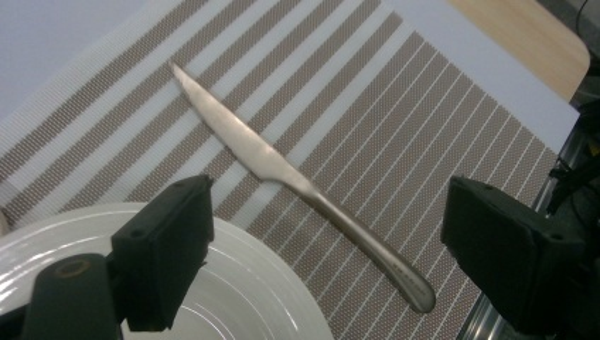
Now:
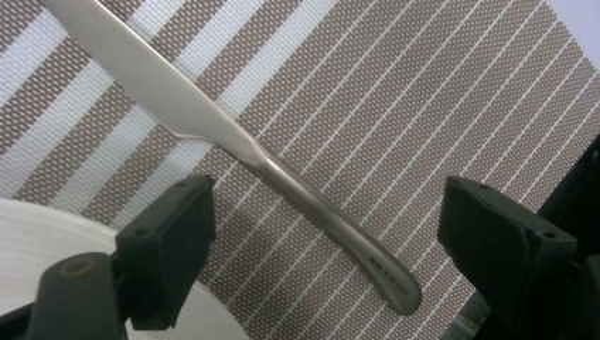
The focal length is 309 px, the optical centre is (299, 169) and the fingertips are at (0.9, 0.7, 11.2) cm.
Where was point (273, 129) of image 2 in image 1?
[321, 175]
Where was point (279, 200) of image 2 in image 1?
[326, 223]
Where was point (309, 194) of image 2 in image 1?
[346, 218]
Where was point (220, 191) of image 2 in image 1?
[287, 217]
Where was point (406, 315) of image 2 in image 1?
[426, 313]
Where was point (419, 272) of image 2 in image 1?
[431, 280]
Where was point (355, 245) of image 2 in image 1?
[381, 256]
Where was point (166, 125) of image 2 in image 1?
[253, 172]
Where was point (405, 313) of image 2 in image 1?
[424, 311]
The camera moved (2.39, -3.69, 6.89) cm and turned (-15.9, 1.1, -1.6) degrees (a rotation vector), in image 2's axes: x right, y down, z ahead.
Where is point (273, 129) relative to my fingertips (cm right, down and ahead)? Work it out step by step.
Match in image 1: (321, 175)
Lens distortion: small
With the camera's turn undone = (321, 175) rotated by (15.9, -1.1, 1.6) degrees = (317, 88)
Shift in x = 317 − 273 = 44 px
Pixels from centre = 317 − 299 = 18 px
Depth = (focal length × move right − pixels from centre × move ahead) / shift = (309 × 2.39 − 18 × 6.89) / 44 = (738.51 − 124.02) / 44 = 614.49 / 44 = 14.0 cm
Right of the camera = (x − centre x) × depth / focal length = (273 − 299) × 14.0 / 309 = -1.2 cm
Down from the camera = (y − centre y) × depth / focal length = (129 − 169) × 14.0 / 309 = -1.8 cm
From the fingertips = (right, down, depth) − fingertips = (-1.2, -1.8, 14.0) − (0.9, 0.7, 11.2) = (-2.1, -2.5, 2.8) cm
Between the fingers? no
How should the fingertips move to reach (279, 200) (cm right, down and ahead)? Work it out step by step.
Match in image 1: (326, 223)
Lens distortion: small
With the camera's turn undone = (326, 223) rotated by (15.9, -1.1, 1.6) degrees = (319, 137)
Shift in y = 137 − 200 = -63 px
Pixels from centre = 137 − 169 = -32 px
Depth = (focal length × move down − pixels from centre × move ahead) / shift = (309 × (-3.69) − (-32) × 6.89) / (-63) = (-1140.21 − (-220.48)) / (-63) = -919.73 / (-63) = 14.6 cm
Right of the camera = (x − centre x) × depth / focal length = (279 − 299) × 14.6 / 309 = -0.9 cm
Down from the camera = (y − centre y) × depth / focal length = (200 − 169) × 14.6 / 309 = 1.5 cm
From the fingertips = (right, down, depth) − fingertips = (-0.9, 1.5, 14.6) − (0.9, 0.7, 11.2) = (-1.8, 0.8, 3.4) cm
Between the fingers? no
